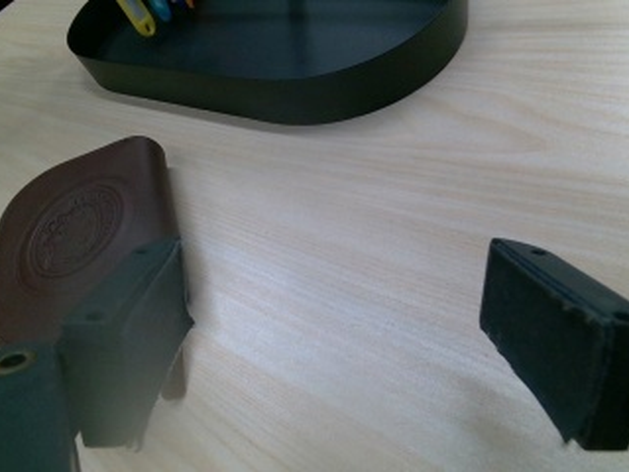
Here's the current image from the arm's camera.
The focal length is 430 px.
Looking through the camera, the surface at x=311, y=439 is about 13.7 cm away.
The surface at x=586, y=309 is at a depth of 6.7 cm.
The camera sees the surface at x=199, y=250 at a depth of 19.4 cm.
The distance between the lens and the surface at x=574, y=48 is 20.4 cm.
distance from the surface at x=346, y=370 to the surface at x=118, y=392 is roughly 9.2 cm
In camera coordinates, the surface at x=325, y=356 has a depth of 15.1 cm.
